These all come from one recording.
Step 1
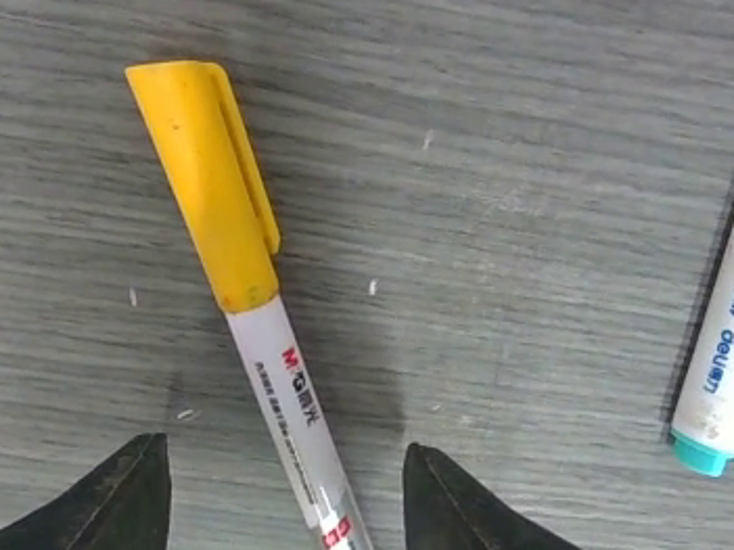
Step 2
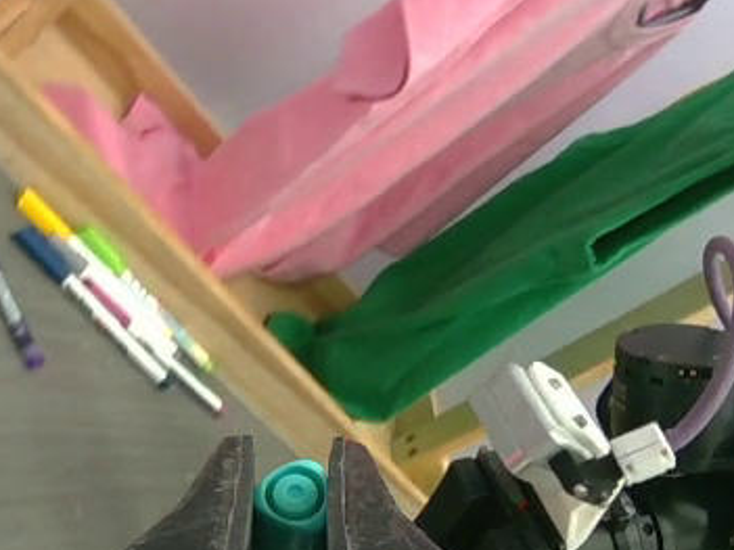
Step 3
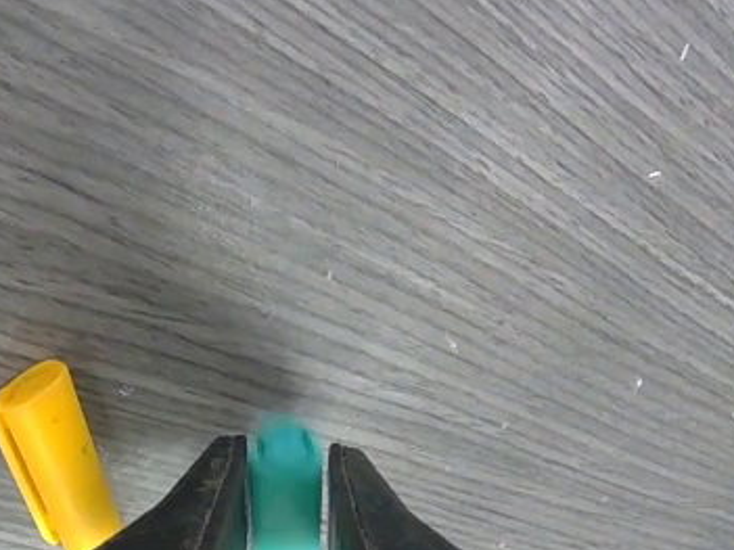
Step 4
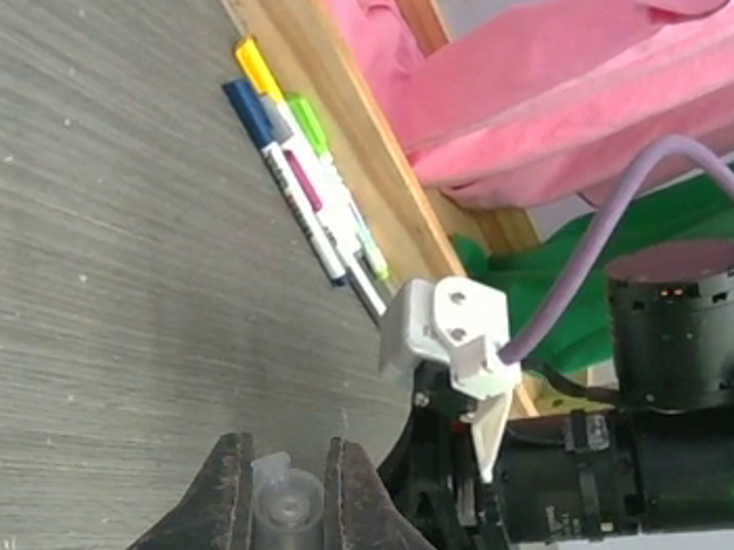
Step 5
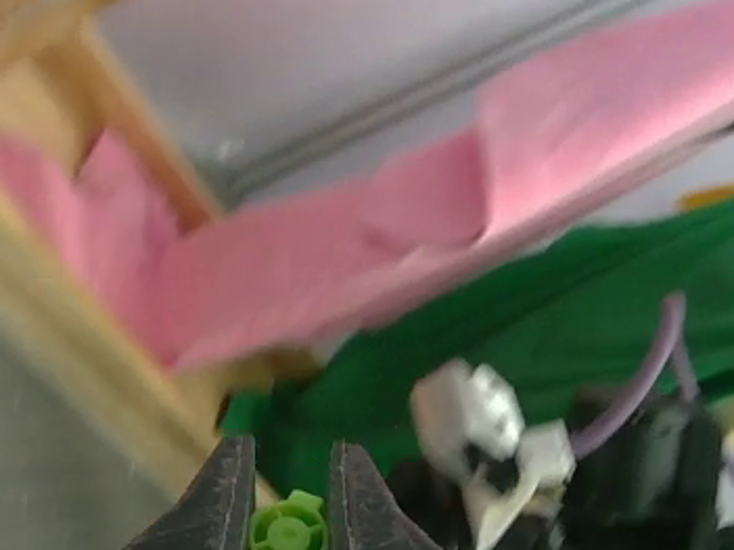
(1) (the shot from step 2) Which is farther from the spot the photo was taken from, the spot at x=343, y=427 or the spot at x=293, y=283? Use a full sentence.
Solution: Comparing the spot at x=343, y=427 with the spot at x=293, y=283, the object at greater depth is the spot at x=293, y=283.
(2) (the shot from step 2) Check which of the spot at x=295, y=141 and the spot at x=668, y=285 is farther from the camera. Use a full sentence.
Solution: When the spot at x=295, y=141 and the spot at x=668, y=285 are compared by camera distance, the farther is the spot at x=668, y=285.
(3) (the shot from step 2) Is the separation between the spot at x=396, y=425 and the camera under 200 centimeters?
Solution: yes
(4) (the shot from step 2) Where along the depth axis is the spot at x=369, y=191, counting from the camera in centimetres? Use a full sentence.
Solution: The distance between the camera and the spot at x=369, y=191 comes out to 66.2 centimeters.
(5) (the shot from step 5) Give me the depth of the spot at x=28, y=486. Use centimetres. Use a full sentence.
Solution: The camera depth at the spot at x=28, y=486 is 40.7 centimeters.
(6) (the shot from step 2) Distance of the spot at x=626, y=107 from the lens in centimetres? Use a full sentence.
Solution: The camera depth at the spot at x=626, y=107 is 91.1 centimeters.
